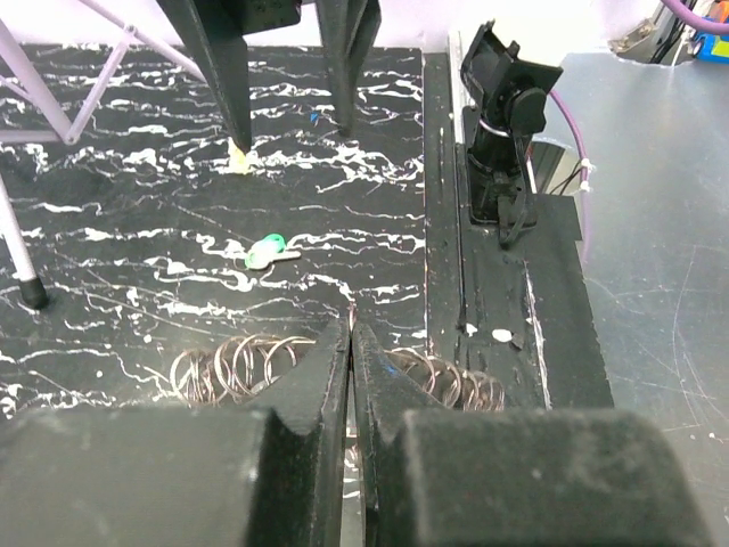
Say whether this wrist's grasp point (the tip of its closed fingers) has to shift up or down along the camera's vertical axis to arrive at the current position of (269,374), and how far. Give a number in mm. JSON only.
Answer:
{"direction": "down", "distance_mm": 58}

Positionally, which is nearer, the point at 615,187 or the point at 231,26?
the point at 231,26

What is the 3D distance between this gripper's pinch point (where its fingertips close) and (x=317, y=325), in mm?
270

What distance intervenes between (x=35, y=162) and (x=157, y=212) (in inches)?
7.82

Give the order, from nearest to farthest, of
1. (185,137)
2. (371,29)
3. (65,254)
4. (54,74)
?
(371,29)
(65,254)
(185,137)
(54,74)

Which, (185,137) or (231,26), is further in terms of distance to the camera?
(185,137)

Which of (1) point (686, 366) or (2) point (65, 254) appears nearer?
(1) point (686, 366)

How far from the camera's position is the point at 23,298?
0.423 meters

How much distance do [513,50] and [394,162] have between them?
184 mm

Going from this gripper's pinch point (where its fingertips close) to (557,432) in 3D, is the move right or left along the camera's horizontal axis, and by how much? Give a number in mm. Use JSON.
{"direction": "right", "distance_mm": 17}

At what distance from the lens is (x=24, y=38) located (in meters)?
0.738

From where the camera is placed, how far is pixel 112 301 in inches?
17.09

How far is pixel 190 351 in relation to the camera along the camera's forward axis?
1.304 ft

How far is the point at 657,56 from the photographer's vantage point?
64.6 cm

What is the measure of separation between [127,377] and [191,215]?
18.9 centimetres

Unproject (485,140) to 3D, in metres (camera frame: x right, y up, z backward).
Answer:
(0.140, 0.148, -0.482)

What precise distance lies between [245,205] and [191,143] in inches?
5.40

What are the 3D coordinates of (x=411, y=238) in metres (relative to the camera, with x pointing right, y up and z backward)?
(0.059, 0.040, -0.471)

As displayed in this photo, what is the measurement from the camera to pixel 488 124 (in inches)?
18.02

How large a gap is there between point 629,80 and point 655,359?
436 millimetres

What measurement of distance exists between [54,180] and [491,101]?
50.8cm

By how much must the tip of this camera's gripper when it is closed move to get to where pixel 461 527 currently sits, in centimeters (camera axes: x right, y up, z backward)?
(1.0, 0.0, 11.7)

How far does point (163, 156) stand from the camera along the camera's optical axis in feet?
1.805

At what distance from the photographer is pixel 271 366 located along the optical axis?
385mm

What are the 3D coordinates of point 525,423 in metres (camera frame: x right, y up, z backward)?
(0.013, -0.011, -0.033)

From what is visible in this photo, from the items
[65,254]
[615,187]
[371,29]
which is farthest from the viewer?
[615,187]

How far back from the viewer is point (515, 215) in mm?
472
